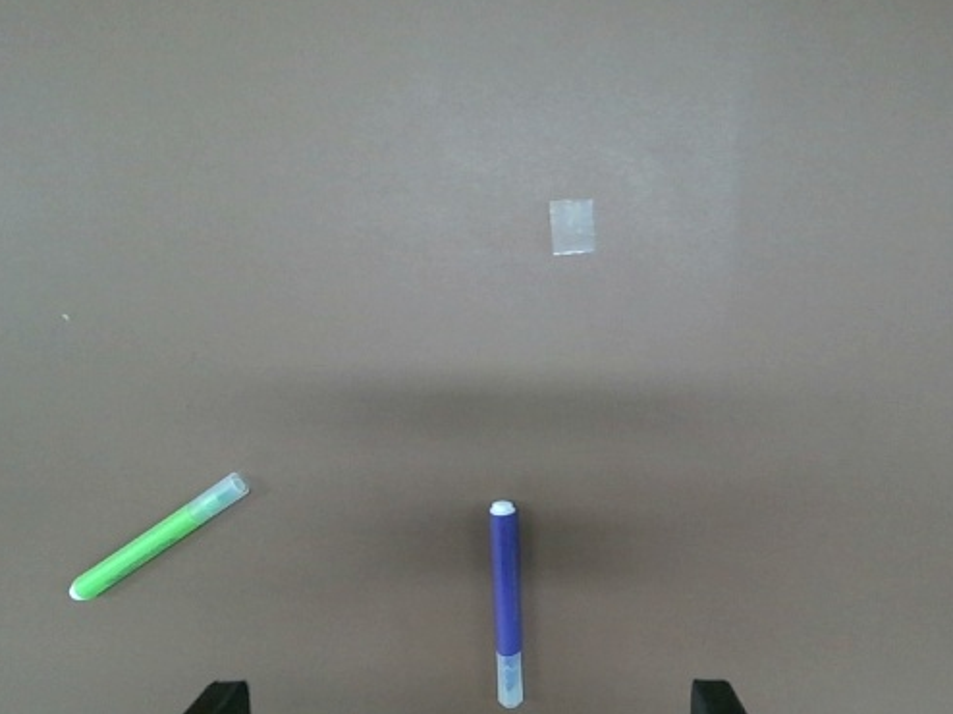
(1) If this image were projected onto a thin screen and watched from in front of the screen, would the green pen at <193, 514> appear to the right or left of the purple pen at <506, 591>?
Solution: left
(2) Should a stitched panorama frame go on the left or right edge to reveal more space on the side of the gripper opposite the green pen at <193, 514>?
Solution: right
